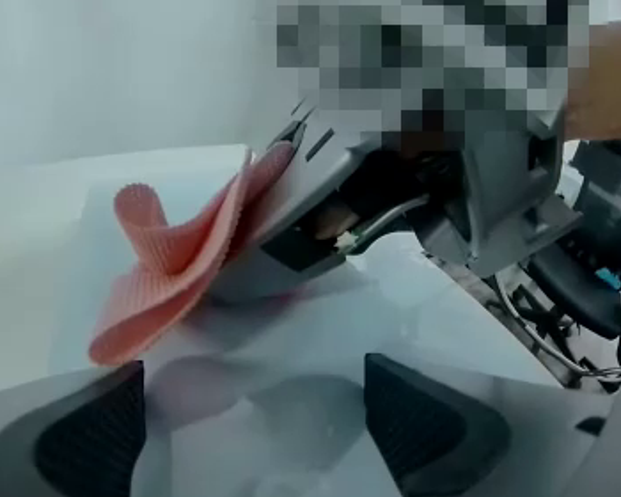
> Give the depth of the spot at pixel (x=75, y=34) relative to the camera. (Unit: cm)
Estimated at 33.9 centimeters.
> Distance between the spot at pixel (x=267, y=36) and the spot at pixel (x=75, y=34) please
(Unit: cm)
roughly 46.4 centimeters
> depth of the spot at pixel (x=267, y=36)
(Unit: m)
About 0.566 meters.
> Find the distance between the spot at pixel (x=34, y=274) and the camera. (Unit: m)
I'd say 0.163 meters.
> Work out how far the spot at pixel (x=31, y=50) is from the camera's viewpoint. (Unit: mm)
Roughly 297 millimeters.
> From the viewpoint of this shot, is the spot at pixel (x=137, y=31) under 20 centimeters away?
no
